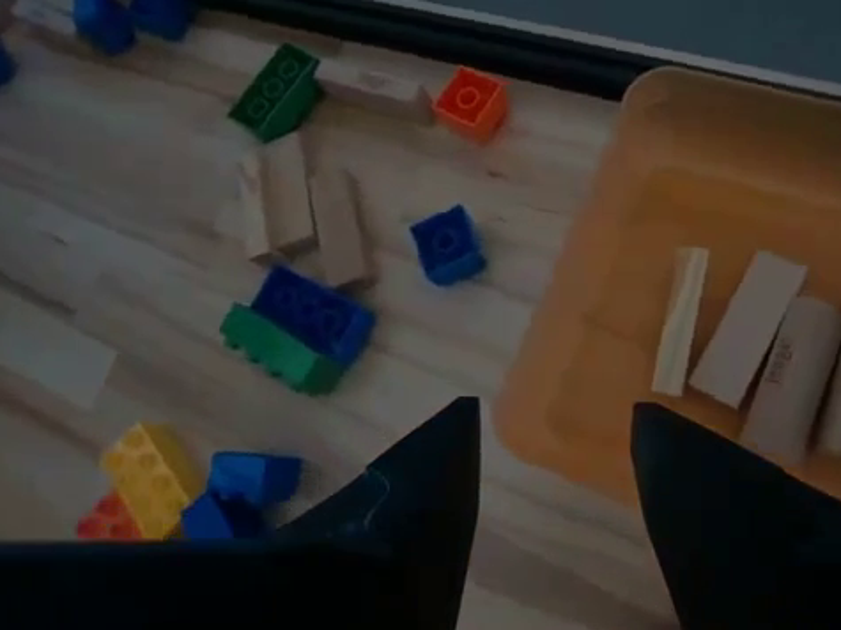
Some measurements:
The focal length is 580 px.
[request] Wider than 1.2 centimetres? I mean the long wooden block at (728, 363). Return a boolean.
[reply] True
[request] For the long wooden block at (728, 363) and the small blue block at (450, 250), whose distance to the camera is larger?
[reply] The small blue block
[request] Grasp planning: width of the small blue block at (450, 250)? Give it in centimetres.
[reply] 3 centimetres
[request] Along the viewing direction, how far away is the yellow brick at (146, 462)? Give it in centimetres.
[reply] 32 centimetres
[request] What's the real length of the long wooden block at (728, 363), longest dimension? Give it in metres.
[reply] 0.07 metres
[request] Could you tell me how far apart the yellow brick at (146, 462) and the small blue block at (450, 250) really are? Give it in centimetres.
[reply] 21 centimetres
